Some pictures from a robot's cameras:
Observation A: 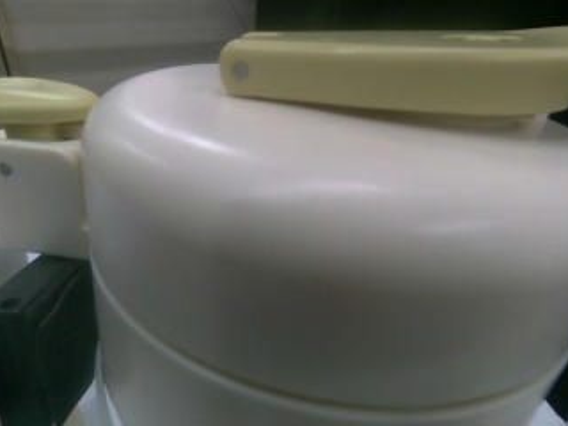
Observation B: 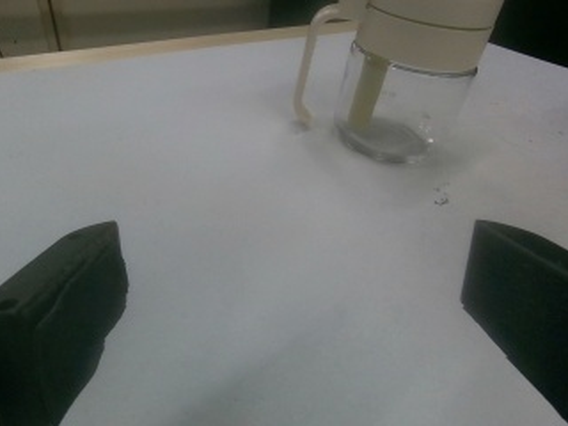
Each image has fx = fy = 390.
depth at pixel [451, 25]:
224 mm
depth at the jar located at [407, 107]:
260 mm
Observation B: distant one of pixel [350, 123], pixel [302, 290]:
Pixel [350, 123]
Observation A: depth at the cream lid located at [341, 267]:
45 mm
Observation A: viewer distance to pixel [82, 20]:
1166 mm
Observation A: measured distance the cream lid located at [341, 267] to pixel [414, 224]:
10 mm
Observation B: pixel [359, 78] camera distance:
266 mm
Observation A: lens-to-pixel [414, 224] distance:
45 mm
